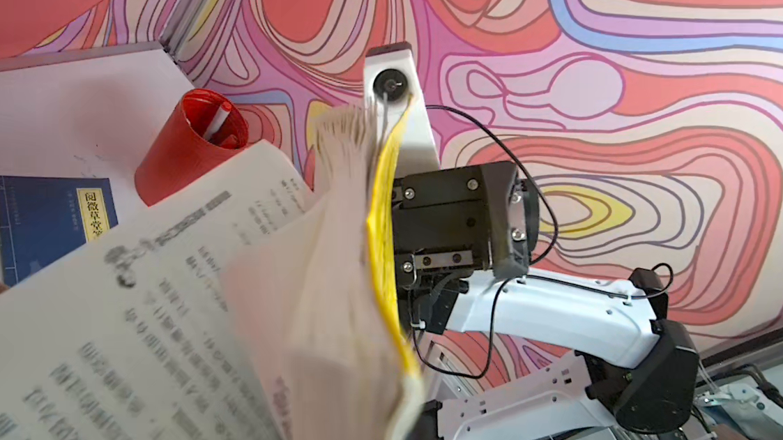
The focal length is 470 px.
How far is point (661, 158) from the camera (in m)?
0.66
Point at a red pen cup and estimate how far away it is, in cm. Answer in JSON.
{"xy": [175, 151], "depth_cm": 62.7}
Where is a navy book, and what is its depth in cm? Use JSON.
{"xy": [54, 215], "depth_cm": 57.6}
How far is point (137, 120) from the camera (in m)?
0.76
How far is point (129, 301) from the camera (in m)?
0.11
